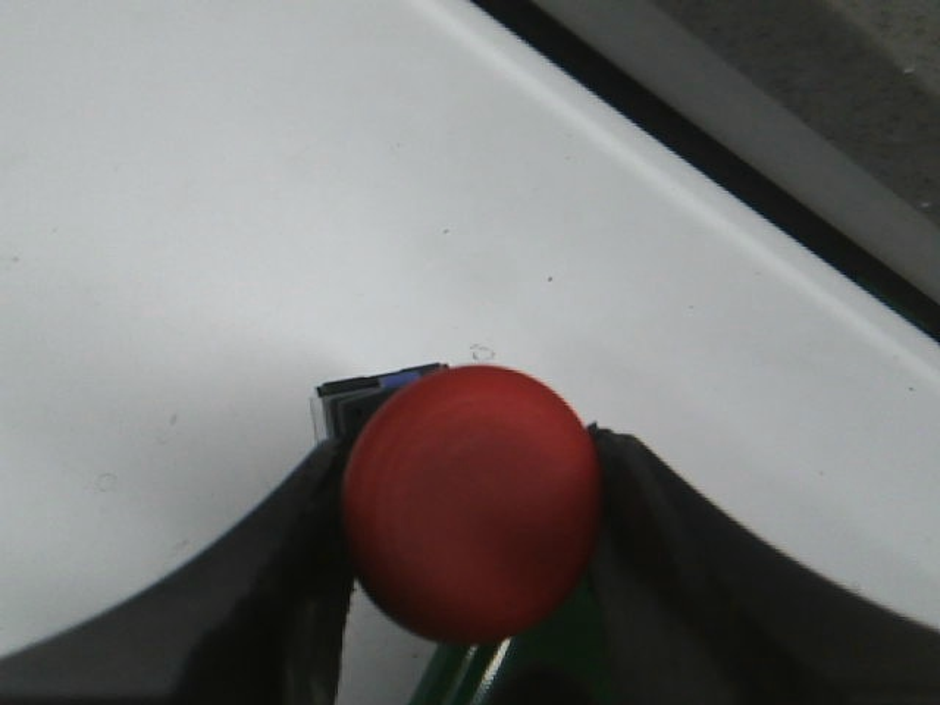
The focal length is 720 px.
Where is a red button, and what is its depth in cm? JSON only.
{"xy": [472, 491], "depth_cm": 10.4}
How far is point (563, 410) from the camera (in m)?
0.113
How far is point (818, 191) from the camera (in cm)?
28.7
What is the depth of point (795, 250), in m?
0.310
